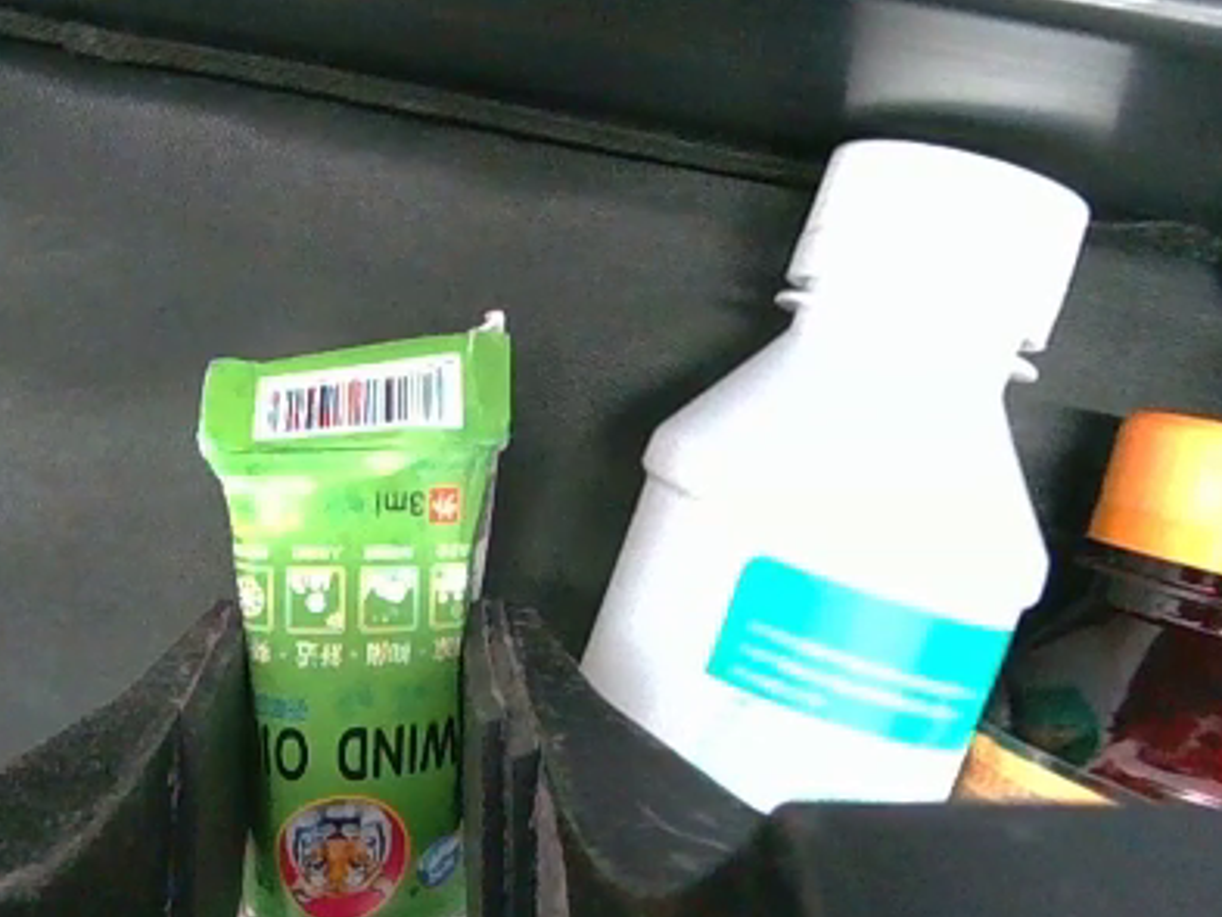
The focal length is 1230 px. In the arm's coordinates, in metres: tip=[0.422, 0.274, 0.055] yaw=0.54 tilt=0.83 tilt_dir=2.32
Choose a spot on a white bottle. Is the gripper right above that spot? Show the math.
White bottle: at (834, 561)
Where the gripper would land: (364, 624)
Offset right in the picture: about 0.053 m
Offset up in the picture: about 0.010 m
Picture right, in the arm's axes = (cos(yaw), sin(yaw)) = (cos(0.54), sin(0.54)) = (0.858, 0.514)
Picture up, in the arm's axes = (-sin(yaw), cos(yaw)) = (-0.514, 0.858)
Move = offset right * picture right + offset up * picture up = 0.053 * (0.858, 0.514) + 0.010 * (-0.514, 0.858) = (0.040, 0.036) m
Goal = tip + move = (0.422, 0.274) + (0.040, 0.036) = (0.462, 0.310) m
Distance to move = sqrt(0.040^2 + 0.036^2) = 0.054 m
Lined up (within 0.02 m)? 0.054 >= 0.02, so no
